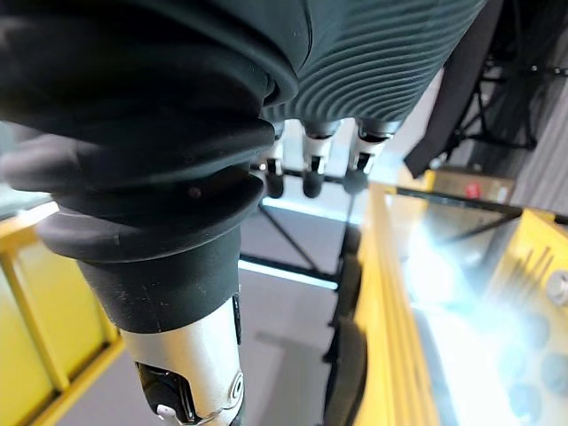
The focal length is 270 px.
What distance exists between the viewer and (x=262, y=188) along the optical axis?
0.229ft

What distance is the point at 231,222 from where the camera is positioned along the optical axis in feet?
0.199

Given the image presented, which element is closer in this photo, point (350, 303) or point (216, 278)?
point (216, 278)

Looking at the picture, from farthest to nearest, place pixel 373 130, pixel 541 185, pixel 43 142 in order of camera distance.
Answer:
pixel 541 185 > pixel 373 130 > pixel 43 142

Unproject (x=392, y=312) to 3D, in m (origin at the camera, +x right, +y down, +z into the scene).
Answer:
(0.188, 0.147, 0.444)

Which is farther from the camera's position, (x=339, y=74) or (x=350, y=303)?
(x=350, y=303)

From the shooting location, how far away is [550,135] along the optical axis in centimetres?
102.2

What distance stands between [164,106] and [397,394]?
38.7 centimetres

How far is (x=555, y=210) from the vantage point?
0.932m

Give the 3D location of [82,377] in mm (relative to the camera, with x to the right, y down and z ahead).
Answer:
(-382, 300, 517)

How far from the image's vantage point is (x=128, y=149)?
0.047 meters

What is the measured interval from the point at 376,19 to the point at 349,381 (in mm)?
451

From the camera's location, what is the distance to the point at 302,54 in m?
0.067

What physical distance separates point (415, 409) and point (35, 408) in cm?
61.0

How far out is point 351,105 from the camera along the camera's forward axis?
10.3 cm

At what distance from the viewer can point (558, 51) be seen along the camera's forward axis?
1027 millimetres

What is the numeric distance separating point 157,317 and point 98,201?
0.030 meters

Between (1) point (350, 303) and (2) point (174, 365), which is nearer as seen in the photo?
(2) point (174, 365)

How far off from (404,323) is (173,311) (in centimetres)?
45.2

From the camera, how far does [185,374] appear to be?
0.072 metres

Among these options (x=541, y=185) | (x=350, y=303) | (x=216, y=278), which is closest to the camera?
(x=216, y=278)

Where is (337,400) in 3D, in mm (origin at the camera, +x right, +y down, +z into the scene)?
(88, 264, 401)

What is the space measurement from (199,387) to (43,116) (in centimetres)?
7.3
